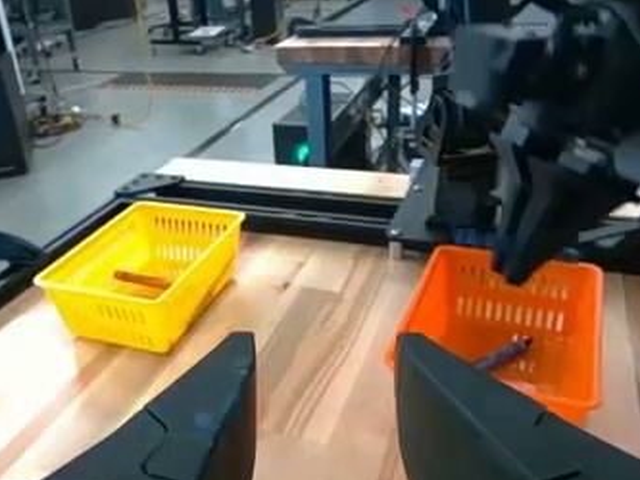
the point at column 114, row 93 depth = 4731 millimeters.
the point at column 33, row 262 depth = 555 millimeters.
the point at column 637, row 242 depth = 525 millimeters.
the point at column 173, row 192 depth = 710 millimeters.
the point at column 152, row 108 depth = 4297 millimeters.
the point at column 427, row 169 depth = 686 millimeters.
